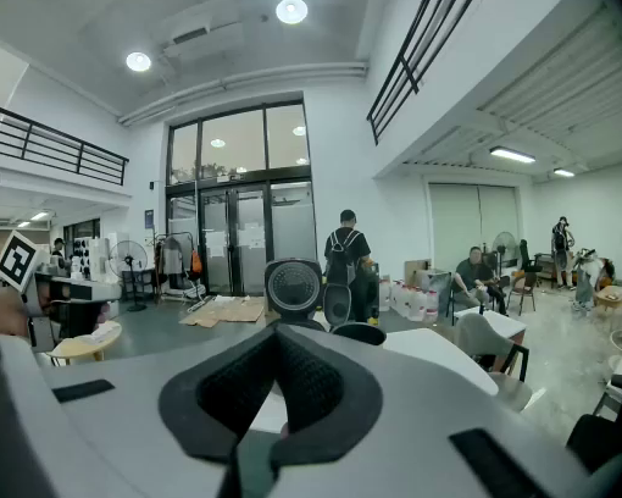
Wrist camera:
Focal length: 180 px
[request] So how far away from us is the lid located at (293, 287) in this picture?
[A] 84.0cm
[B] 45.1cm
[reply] [A]
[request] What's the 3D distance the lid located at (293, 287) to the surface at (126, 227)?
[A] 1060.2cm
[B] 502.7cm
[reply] [B]
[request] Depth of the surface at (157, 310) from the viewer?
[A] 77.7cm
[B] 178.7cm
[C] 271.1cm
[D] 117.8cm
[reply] [C]
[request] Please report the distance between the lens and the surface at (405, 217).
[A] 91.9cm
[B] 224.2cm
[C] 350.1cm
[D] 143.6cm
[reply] [C]
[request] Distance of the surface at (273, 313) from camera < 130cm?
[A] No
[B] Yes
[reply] [A]
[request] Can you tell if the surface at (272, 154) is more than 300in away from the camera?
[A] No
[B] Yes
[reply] [A]
